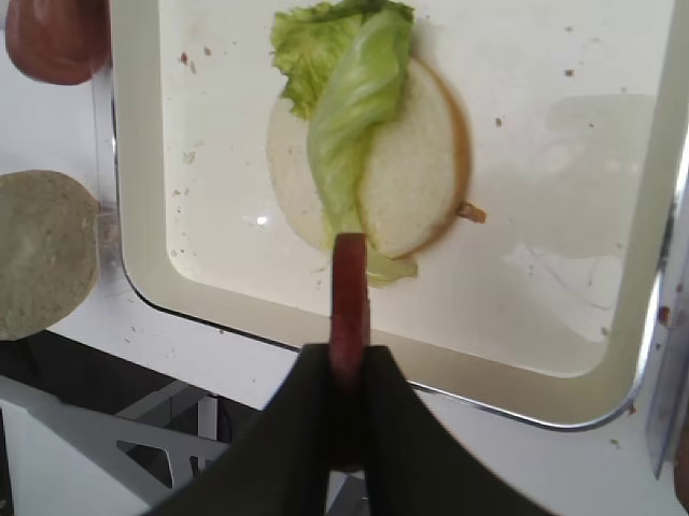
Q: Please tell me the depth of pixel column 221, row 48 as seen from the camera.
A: About 10.3 in
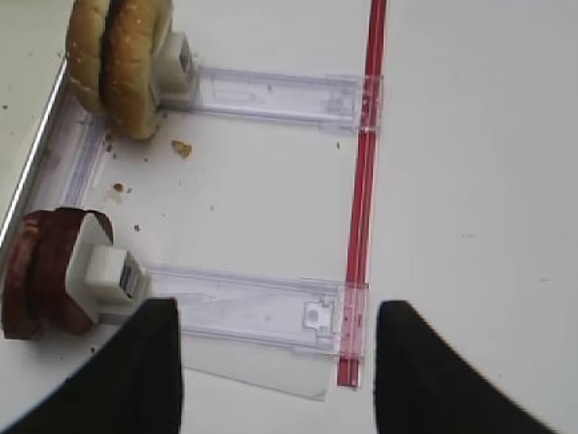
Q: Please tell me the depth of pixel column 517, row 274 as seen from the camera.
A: About 13.8 in
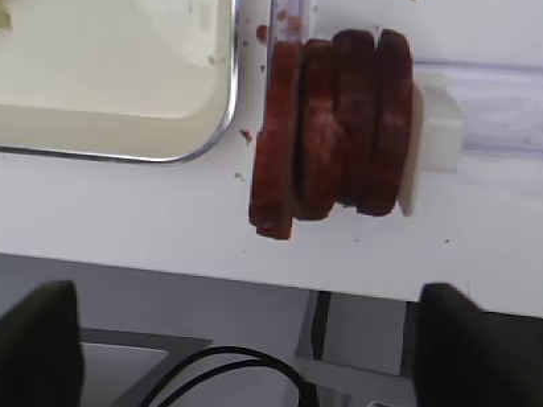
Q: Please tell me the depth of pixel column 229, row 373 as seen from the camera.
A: About 18.3 in
